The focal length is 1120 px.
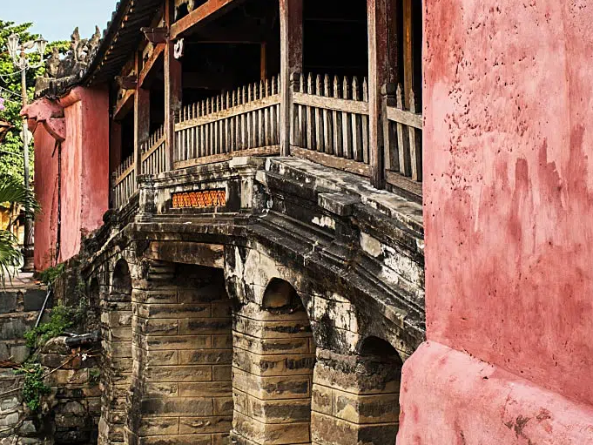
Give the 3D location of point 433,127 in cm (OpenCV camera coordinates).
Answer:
(71, -50, 585)

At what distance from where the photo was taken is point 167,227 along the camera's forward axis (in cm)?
1140

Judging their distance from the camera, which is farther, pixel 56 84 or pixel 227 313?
pixel 56 84

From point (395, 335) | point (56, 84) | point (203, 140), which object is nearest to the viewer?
point (395, 335)

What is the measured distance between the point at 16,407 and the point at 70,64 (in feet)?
25.2

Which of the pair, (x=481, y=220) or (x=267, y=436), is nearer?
(x=481, y=220)

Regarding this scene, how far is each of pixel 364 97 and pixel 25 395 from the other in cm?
825

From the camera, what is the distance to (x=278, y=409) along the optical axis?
30.4ft

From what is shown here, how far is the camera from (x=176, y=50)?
1285 cm

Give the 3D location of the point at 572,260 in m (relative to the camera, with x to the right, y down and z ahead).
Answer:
(1.12, 0.15, 4.61)

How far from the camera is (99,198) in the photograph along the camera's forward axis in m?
18.9

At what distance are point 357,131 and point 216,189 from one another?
79.4 inches

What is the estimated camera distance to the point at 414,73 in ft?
32.3

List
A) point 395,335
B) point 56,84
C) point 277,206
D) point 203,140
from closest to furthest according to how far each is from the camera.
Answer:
point 395,335 → point 277,206 → point 203,140 → point 56,84

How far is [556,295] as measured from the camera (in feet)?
15.6

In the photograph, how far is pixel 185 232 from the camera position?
35.9 feet

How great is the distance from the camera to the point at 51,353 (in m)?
15.4

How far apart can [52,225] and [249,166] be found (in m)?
13.2

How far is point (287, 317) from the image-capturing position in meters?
9.29

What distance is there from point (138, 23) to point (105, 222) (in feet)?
9.57

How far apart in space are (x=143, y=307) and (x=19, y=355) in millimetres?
4701

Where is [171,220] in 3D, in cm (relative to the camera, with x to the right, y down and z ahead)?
(-129, -2, 1148)

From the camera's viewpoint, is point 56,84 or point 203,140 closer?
point 203,140
